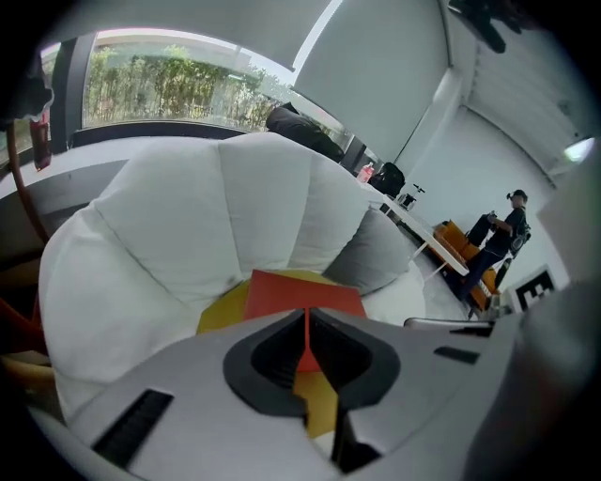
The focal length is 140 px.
The spot at column 355, row 287 has a depth from the camera of 39.5 cm.
Measured in 3D, the distance from the spot at column 430, row 285 to the spot at column 355, row 287 is 142.2 cm.
From the lens, the spot at column 430, row 285 is about 114.1 cm away.
By my estimate, the spot at column 370, row 159 is 131.4 cm from the camera.
Looking through the camera, the spot at column 360, row 158 is about 107.1 cm away.
The range from the camera to the spot at column 232, row 274 is 28.9 cm.
The range from the camera to the spot at column 178, row 280 is 19.6 cm.
